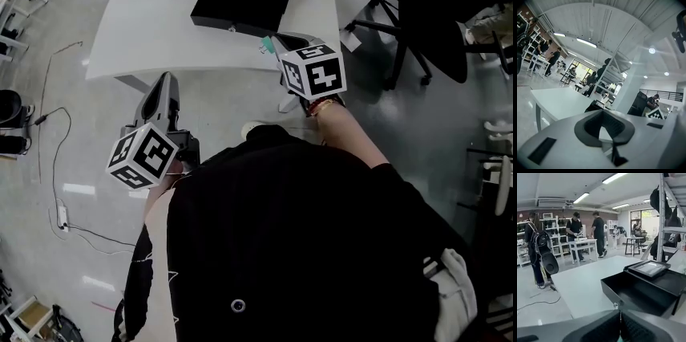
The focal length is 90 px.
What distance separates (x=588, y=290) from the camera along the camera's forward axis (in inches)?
14.97

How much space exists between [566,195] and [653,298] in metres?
5.05

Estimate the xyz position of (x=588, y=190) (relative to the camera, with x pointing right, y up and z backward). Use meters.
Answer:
(-0.645, 2.790, -3.494)

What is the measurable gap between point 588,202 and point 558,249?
9.953 feet

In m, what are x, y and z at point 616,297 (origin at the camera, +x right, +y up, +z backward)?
(0.039, -0.115, -0.251)

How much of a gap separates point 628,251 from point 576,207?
3646 millimetres

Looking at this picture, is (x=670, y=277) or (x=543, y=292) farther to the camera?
(x=543, y=292)

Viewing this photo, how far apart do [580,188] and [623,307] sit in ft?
14.62

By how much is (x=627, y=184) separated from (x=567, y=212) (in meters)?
3.22

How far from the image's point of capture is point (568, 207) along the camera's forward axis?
14.943 feet

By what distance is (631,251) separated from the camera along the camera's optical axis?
13.202 feet

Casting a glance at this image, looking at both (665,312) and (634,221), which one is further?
(634,221)

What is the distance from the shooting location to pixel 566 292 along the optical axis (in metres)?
0.38

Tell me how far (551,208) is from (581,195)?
1849mm

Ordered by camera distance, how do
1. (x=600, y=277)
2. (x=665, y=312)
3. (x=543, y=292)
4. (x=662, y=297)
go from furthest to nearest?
1. (x=543, y=292)
2. (x=600, y=277)
3. (x=662, y=297)
4. (x=665, y=312)

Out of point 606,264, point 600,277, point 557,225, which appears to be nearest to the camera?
point 600,277

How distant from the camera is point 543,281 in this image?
1965mm

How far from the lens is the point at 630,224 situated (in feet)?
16.34

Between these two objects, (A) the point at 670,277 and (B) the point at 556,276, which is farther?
(B) the point at 556,276

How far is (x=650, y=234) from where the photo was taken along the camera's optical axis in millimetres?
4207

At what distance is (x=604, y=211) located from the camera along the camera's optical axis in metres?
5.32

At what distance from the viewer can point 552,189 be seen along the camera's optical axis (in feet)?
10.16

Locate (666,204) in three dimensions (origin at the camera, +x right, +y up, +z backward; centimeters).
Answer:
(50.4, 44.6, -58.7)
